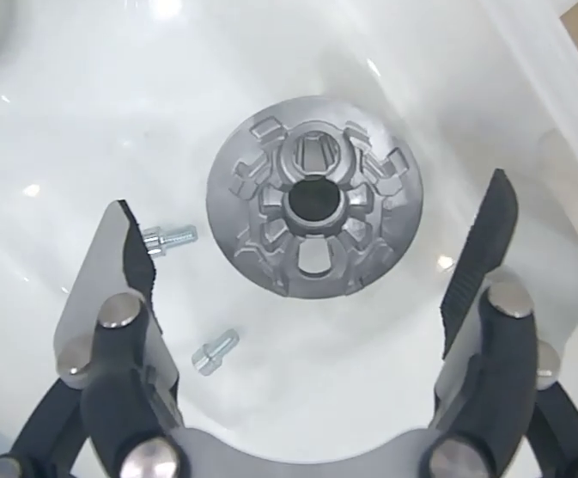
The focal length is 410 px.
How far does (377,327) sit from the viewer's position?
20.5 cm

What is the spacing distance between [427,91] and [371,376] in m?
0.142

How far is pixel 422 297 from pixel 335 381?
6.1 centimetres

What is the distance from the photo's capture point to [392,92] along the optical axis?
0.499 ft

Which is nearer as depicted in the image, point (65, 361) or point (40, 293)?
point (65, 361)

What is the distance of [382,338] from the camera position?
0.681ft

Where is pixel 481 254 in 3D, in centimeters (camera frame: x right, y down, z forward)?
(4.3, 0.4, 9.4)

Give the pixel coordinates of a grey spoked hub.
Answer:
(316, 222)

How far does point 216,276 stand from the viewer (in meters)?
0.193

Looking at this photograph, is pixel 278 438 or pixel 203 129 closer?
pixel 203 129

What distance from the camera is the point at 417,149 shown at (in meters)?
0.163

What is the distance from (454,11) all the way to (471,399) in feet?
0.436

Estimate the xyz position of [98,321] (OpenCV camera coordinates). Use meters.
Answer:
(-0.038, 0.017, 0.089)

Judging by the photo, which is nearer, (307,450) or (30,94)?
(30,94)

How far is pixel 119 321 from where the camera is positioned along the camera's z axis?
0.088 m

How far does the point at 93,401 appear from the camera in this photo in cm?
7.7

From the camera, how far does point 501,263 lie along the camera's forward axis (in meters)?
0.089

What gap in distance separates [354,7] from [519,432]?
0.442 feet
